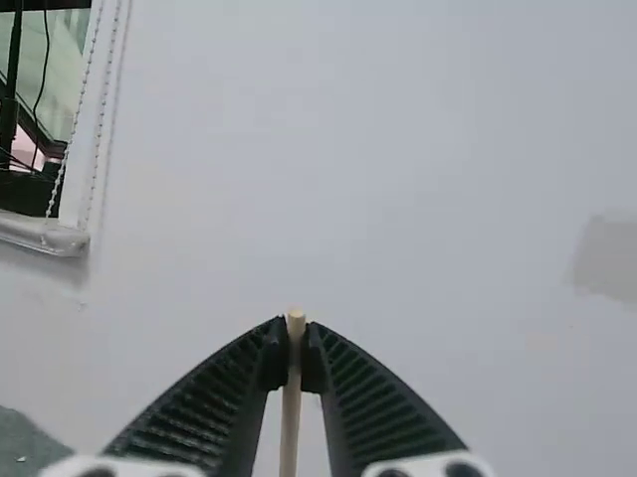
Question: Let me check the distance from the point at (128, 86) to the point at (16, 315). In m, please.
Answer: roughly 0.340 m

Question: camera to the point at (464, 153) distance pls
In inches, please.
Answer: roughly 14.5 in

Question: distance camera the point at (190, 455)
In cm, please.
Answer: roughly 7.7 cm

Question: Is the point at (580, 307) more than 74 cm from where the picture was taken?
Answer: nope

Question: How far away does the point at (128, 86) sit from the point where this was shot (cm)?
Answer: roughly 51.6 cm

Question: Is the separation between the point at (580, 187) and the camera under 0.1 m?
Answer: nope

